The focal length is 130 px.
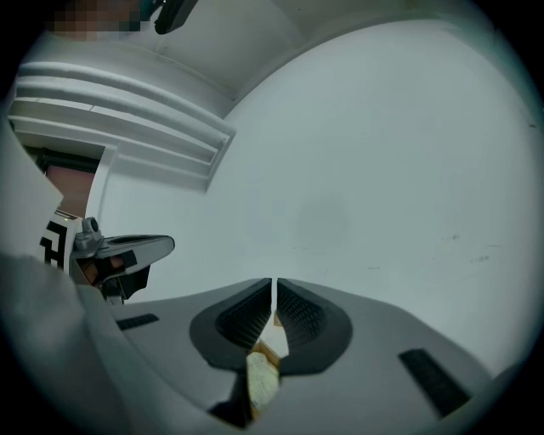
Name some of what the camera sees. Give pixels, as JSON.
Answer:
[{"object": "box", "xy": [260, 377]}]

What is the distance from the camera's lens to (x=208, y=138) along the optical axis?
2.806ft

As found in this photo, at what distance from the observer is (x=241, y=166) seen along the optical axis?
2.370 ft

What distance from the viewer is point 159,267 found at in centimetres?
71.2

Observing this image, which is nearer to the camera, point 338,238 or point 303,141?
point 338,238

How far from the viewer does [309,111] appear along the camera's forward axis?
0.432 metres

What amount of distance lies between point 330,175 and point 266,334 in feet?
1.921

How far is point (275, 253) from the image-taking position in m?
0.508

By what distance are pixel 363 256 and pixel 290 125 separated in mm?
576

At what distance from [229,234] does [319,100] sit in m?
0.801

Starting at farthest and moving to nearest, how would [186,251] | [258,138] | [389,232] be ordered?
[186,251] → [258,138] → [389,232]

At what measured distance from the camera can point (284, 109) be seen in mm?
533

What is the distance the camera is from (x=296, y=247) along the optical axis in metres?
0.450

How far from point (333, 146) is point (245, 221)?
20.00 inches

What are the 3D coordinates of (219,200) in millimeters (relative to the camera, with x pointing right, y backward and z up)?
(-369, -854, 109)

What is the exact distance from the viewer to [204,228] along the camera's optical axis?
967mm

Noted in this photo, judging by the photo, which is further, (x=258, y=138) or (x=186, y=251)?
(x=186, y=251)

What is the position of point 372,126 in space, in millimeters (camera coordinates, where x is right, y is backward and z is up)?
(298, -276, 267)
